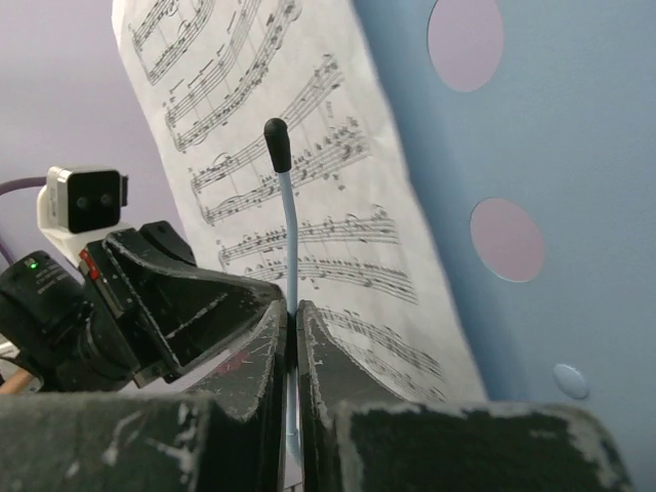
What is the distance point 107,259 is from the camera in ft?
0.87

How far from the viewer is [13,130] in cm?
58.8

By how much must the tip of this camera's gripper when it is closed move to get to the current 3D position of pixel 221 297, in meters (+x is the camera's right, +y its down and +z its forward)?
(-0.050, 0.008, 0.103)

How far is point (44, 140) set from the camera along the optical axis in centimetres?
59.5

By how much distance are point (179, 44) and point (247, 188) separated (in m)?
0.08

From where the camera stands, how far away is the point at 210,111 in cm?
22.4

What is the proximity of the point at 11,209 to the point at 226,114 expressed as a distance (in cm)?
57.5

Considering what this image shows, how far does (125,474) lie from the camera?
2.9cm

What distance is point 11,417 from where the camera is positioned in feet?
0.10

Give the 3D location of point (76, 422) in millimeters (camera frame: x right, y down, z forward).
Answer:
(-19, 13, 31)

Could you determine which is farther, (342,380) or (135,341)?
(135,341)

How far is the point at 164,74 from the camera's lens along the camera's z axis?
23.5 cm

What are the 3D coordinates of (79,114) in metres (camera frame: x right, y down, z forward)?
(-0.340, -0.180, 0.587)

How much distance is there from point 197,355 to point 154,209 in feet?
1.42

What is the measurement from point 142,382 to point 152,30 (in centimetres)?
19.5

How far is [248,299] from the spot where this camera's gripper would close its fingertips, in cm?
10.3

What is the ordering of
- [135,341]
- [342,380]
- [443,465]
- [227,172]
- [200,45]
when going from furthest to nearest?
[135,341] > [227,172] > [200,45] > [342,380] > [443,465]

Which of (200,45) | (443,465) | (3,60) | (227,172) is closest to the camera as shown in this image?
(443,465)

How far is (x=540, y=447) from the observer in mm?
32

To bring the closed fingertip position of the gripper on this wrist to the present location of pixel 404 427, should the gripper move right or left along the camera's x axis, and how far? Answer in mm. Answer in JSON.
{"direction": "right", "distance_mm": 17}

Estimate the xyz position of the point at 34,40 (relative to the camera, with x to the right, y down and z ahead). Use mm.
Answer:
(-382, -268, 554)

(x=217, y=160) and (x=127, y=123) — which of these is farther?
(x=127, y=123)

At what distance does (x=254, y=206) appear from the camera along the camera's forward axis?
23.1 centimetres

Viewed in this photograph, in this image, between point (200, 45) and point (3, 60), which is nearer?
point (200, 45)

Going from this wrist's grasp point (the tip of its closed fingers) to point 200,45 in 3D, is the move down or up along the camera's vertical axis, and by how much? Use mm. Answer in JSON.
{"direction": "up", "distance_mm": 119}

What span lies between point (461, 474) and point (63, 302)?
0.34 m

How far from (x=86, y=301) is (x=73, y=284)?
1.9cm
